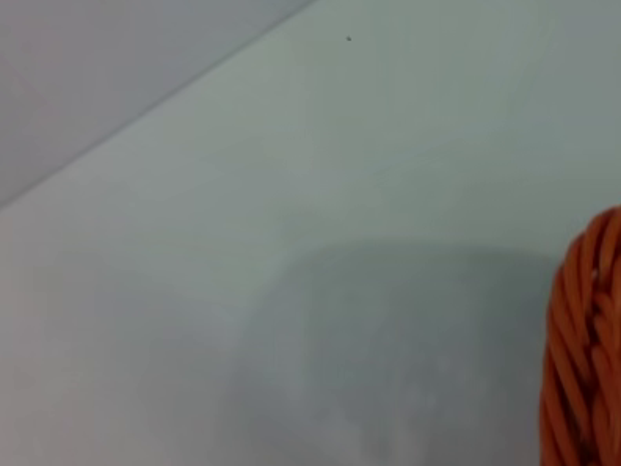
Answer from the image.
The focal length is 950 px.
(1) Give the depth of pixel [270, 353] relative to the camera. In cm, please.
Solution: 31.0 cm or so.
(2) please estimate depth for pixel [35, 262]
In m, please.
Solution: 0.329 m or so.
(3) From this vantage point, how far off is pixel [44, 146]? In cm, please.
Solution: That's 33.1 cm.
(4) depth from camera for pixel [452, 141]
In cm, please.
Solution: It's 34.9 cm away.
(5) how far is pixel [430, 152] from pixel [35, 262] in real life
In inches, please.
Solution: Somewhere around 5.6 in.
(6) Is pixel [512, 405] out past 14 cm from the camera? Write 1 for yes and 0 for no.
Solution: 1
